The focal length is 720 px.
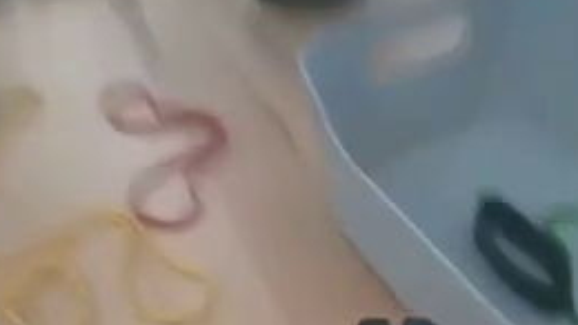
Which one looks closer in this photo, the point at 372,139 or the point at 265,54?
the point at 372,139

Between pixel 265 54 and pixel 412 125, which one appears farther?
pixel 265 54

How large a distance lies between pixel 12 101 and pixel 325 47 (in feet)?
0.721

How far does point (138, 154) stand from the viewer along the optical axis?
389 millimetres

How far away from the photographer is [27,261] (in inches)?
13.12

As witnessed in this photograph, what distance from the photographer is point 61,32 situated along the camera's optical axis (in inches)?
19.56

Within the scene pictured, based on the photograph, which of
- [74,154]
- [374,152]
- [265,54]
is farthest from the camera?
[265,54]

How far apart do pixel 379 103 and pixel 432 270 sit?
4.33 inches

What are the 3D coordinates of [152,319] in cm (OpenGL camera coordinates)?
(-5.7, -6.6, -30.1)

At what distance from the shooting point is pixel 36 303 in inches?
12.29

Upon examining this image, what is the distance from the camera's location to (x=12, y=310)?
31.1 centimetres

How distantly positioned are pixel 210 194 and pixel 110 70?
13.8cm

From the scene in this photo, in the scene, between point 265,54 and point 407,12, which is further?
point 265,54

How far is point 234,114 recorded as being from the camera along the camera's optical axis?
41.3cm

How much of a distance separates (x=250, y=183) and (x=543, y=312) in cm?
15.6

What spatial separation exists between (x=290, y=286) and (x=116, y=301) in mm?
75

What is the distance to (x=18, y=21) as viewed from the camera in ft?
1.685

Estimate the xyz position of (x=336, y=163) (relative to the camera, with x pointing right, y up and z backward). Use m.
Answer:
(0.020, -0.001, -0.293)

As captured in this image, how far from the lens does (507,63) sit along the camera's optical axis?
0.360 meters

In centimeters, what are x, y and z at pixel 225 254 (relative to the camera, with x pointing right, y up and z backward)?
(-2.8, -4.2, -32.8)

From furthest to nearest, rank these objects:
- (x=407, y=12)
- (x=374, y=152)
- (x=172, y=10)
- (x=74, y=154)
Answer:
(x=172, y=10) > (x=74, y=154) > (x=374, y=152) > (x=407, y=12)

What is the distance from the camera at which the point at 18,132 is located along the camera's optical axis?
41.2 centimetres

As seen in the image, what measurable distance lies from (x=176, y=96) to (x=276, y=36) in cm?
8.5
